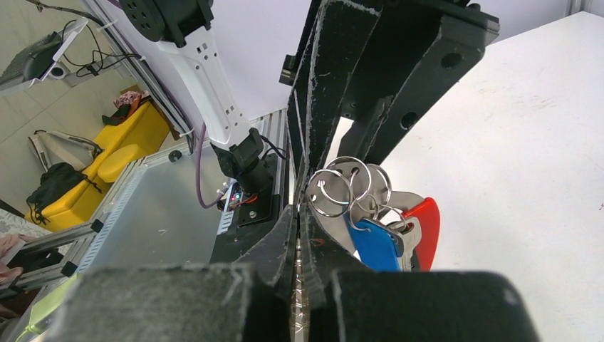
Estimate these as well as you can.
Depth of the spot at (464, 173) from the viewer in millimetres? Format: JSON
Answer:
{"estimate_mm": 477}
Please identify which of the spot at (430, 122) and the spot at (35, 162) is nearest the camera. Format: JSON
Answer:
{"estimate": "spot at (430, 122)"}
Which one is more distant from the lens: the spot at (159, 200) or the spot at (6, 165)? Format: JSON
Answer:
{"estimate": "spot at (6, 165)"}
Quick one: the spot at (564, 42) or the spot at (116, 152), which is farther out from the camera? Format: JSON
Answer:
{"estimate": "spot at (116, 152)"}
How far is the spot at (116, 152) from the spot at (564, 42) in millimetres? Format: JSON
Answer:
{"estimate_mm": 2790}
